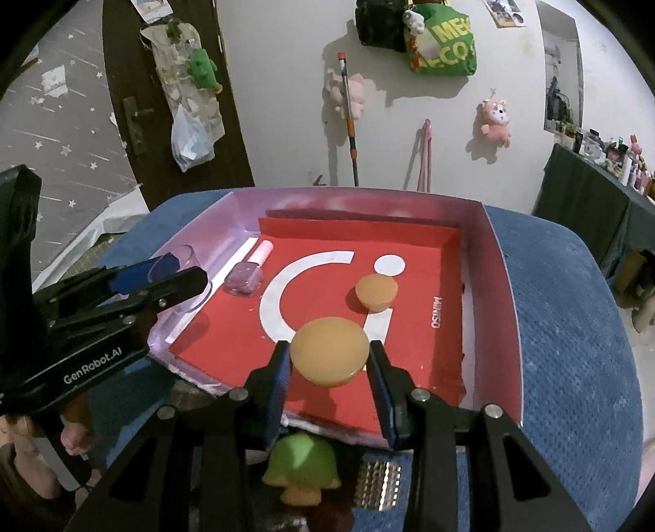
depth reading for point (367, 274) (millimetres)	259
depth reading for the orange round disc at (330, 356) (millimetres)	113
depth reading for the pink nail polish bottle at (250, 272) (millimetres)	259
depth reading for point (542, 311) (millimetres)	187
